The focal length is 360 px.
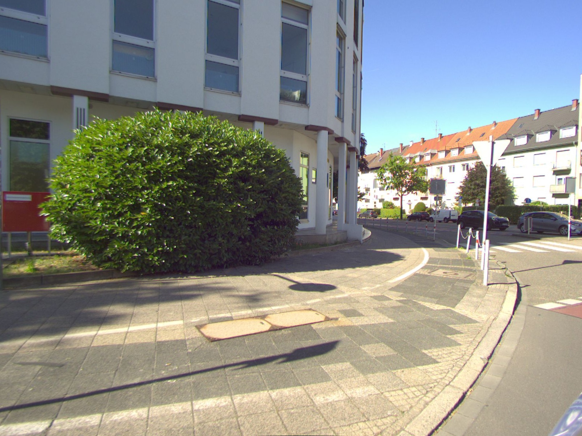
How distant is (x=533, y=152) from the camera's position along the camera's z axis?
1957 inches

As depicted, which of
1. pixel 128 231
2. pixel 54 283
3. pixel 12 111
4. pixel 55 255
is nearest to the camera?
pixel 54 283

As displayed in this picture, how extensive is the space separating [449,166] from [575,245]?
54332 mm

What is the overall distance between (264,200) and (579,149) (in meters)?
52.3

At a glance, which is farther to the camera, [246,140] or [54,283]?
[246,140]

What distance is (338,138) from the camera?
14122mm

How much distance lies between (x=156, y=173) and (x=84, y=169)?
1.40 m

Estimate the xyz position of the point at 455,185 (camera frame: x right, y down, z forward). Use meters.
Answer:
(29.57, -5.54, 63.81)

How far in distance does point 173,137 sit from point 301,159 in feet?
25.9

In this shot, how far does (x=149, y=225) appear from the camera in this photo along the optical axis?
6630mm

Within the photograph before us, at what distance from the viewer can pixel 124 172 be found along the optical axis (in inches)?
258

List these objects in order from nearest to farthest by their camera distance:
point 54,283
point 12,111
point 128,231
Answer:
point 54,283 → point 128,231 → point 12,111

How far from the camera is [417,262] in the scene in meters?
9.36

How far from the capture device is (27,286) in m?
5.62

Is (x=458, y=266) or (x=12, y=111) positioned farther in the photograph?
(x=12, y=111)

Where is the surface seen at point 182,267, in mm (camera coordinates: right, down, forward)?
(-2065, 917, 6973)

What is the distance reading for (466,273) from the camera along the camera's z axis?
25.8 ft

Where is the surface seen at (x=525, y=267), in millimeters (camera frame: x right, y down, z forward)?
(6406, 1304, 9651)

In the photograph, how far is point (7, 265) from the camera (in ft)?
20.8

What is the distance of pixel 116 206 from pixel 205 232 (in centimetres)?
172

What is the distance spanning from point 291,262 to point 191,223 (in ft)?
9.13

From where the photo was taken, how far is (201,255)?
7.05 meters
